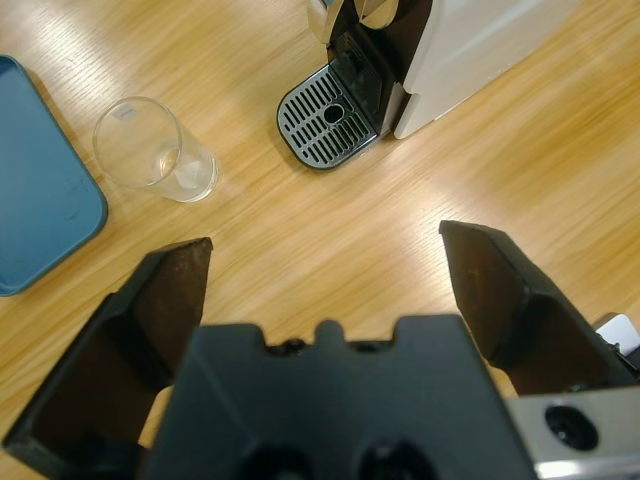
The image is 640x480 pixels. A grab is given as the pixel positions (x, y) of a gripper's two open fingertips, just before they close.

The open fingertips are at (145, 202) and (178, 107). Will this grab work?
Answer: Yes

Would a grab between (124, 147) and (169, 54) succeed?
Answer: No

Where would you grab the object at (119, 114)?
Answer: [[126, 196], [175, 104]]

